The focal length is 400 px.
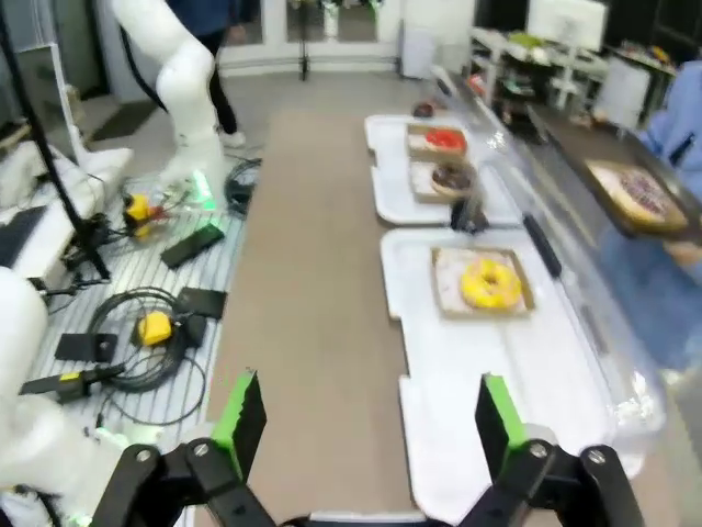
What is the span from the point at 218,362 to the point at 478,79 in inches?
137.44

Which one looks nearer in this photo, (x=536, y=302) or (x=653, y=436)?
(x=653, y=436)

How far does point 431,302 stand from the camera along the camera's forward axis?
57.7 cm

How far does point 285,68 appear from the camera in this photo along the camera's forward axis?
4.03 meters

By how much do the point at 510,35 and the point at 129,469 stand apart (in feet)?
12.29

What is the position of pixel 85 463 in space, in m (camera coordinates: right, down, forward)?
(-0.316, 0.226, 0.356)

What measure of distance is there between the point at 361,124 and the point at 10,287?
908 millimetres

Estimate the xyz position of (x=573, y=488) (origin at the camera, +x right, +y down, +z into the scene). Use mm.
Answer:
(57, 55, 80)

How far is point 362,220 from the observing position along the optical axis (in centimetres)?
72.2

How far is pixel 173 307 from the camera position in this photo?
28.42 inches

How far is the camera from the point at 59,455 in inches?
12.34

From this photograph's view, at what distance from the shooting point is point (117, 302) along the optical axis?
0.72m

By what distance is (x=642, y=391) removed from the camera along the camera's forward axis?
0.889ft

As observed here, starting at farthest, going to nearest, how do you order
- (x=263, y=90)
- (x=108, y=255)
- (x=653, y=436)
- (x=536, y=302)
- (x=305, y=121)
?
1. (x=263, y=90)
2. (x=305, y=121)
3. (x=108, y=255)
4. (x=536, y=302)
5. (x=653, y=436)

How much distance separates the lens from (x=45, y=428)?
1.002 feet

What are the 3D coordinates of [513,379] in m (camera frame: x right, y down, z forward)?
(0.212, 0.140, 0.481)

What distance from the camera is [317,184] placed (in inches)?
31.68

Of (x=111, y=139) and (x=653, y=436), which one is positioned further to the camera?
(x=111, y=139)

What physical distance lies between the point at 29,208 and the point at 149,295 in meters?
0.65

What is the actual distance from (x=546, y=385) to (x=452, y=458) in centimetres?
16.9

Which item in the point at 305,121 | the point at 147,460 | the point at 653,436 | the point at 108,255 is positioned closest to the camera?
the point at 147,460

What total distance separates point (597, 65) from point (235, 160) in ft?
10.84

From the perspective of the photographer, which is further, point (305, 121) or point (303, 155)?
point (305, 121)
